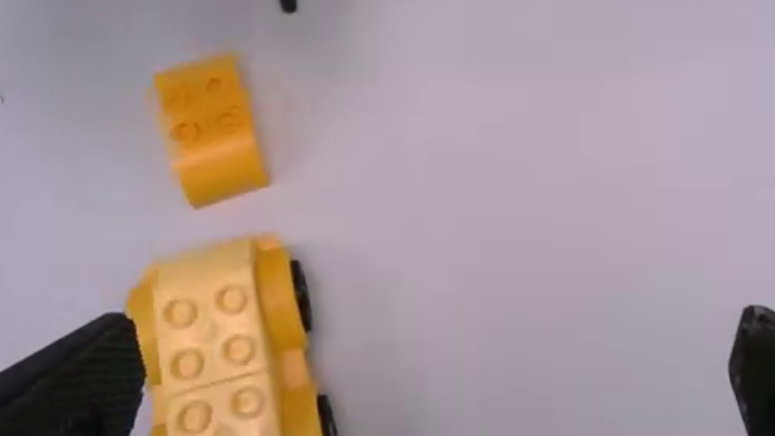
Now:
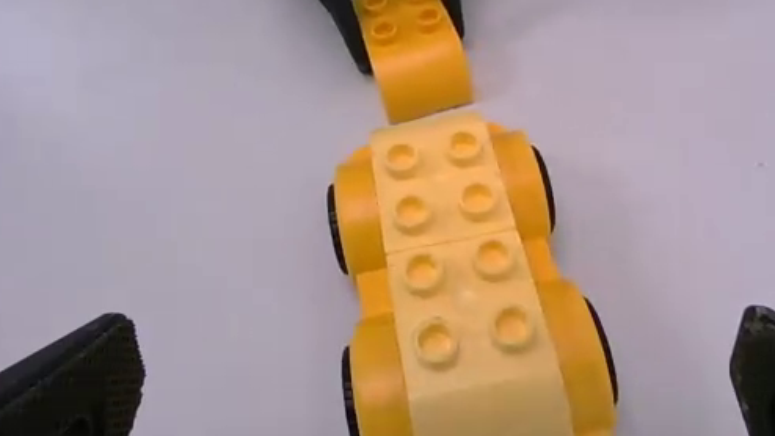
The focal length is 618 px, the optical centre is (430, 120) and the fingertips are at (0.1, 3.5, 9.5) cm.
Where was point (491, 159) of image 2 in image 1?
[252, 302]
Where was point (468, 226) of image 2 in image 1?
[230, 370]
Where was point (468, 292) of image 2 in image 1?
[226, 429]
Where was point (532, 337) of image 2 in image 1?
out of view
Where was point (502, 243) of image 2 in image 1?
[255, 386]
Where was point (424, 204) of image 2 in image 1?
[196, 353]
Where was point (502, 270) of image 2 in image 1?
[253, 409]
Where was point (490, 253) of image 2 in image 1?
[244, 395]
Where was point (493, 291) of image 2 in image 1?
[244, 427]
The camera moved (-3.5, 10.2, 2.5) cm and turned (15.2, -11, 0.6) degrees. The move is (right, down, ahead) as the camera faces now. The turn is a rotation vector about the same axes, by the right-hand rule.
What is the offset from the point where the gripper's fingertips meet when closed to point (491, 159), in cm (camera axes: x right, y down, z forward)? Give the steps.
In image 1: (252, 302)
Lens distortion: small
Without the rotation = (252, 302) rotated by (-15.2, 11, -0.6) degrees = (365, 491)
Shift in y = 491 − 159 = 332 px
Pixels from centre = 491 − 120 = 371 px
Depth = (focal length × move down − pixels from centre × move ahead) / shift = (618 × 10.2 − 371 × 2.5) / 332 = (6303.6 − 927.5) / 332 = 5376.1 / 332 = 16.2 cm
Right of the camera = (x − centre x) × depth / focal length = (491 − 430) × 16.2 / 618 = 1.6 cm
Down from the camera = (y − centre y) × depth / focal length = (159 − 120) × 16.2 / 618 = 1.0 cm
From the fingertips = (right, down, depth) − fingertips = (1.6, 1.0, 16.2) − (0.1, 3.5, 9.5) = (1.5, -2.5, 6.7) cm
Between the fingers? no
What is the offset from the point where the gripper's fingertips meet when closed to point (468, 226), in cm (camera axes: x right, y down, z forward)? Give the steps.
In image 1: (230, 370)
Lens distortion: small
Without the rotation = (230, 370) rotated by (-15.2, 11, -0.6) degrees = (338, 573)
Shift in y = 573 − 226 = 347 px
Pixels from centre = 573 − 120 = 453 px
Depth = (focal length × move down − pixels from centre × move ahead) / shift = (618 × 10.2 − 453 × 2.5) / 347 = (6303.6 − 1132.5) / 347 = 5171.1 / 347 = 14.9 cm
Right of the camera = (x − centre x) × depth / focal length = (468 − 430) × 14.9 / 618 = 0.9 cm
Down from the camera = (y − centre y) × depth / focal length = (226 − 120) × 14.9 / 618 = 2.6 cm
From the fingertips = (right, down, depth) − fingertips = (0.9, 2.6, 14.9) − (0.1, 3.5, 9.5) = (0.8, -0.9, 5.4) cm
Between the fingers? no
